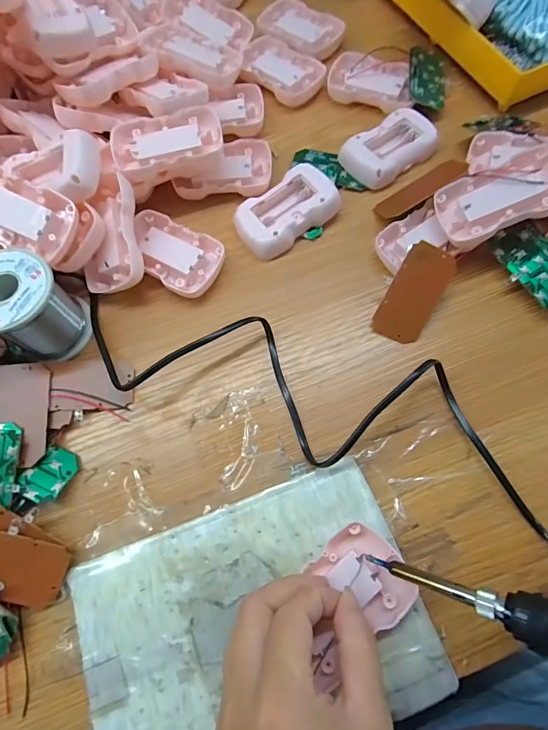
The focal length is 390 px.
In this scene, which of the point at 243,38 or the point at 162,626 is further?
the point at 243,38

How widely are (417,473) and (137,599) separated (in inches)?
7.79

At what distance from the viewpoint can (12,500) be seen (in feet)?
0.839

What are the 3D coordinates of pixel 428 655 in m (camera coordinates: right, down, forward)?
(0.090, 0.169, 0.228)

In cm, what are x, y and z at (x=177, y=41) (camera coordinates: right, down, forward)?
(-9.3, -31.1, 37.7)

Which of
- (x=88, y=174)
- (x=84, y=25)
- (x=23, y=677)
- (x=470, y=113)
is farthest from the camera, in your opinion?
(x=470, y=113)

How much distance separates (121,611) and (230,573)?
0.232ft

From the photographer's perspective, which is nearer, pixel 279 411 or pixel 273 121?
pixel 279 411

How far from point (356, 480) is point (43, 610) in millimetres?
216

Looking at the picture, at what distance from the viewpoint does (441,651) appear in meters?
0.229

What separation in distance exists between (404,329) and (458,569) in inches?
6.55

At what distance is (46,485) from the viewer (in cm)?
26.4

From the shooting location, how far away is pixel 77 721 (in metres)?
0.229

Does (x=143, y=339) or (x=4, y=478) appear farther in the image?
(x=143, y=339)

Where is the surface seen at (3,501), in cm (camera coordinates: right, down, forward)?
(-17.4, 8.8, 25.3)

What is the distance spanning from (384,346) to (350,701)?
0.214 metres

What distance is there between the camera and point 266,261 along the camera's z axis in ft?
1.079

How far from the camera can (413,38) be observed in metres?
0.413

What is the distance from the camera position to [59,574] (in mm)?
249

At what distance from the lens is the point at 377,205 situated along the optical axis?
0.346 meters

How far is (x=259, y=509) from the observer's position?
0.849ft

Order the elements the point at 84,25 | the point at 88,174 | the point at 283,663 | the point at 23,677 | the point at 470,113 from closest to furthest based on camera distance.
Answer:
the point at 283,663 < the point at 23,677 < the point at 88,174 < the point at 84,25 < the point at 470,113

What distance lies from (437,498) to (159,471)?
7.53 inches
